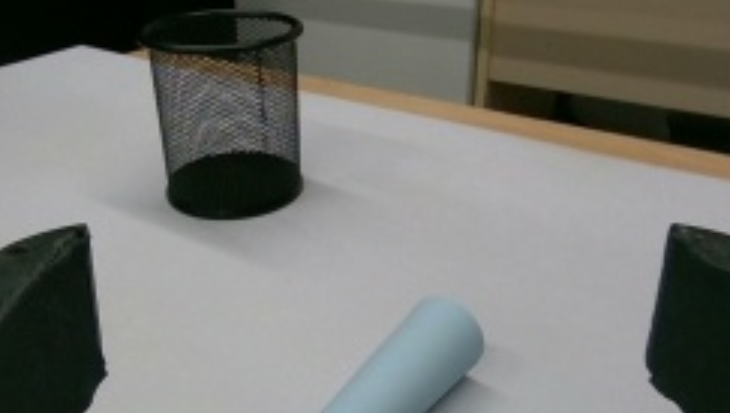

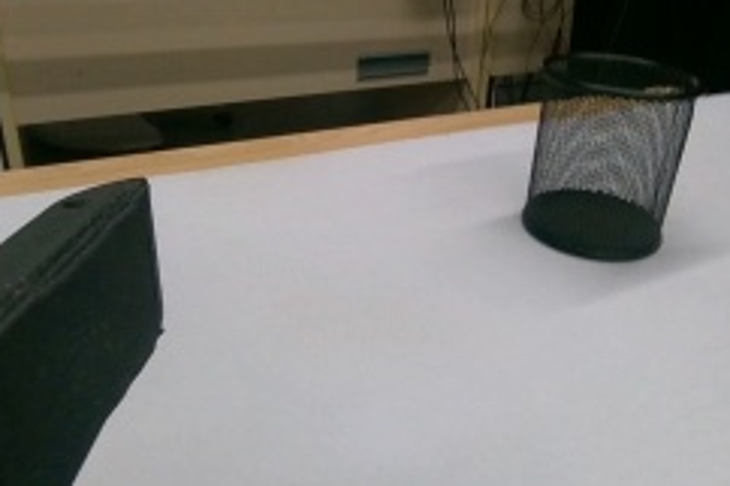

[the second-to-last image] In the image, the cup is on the left.
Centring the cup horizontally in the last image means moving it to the left.
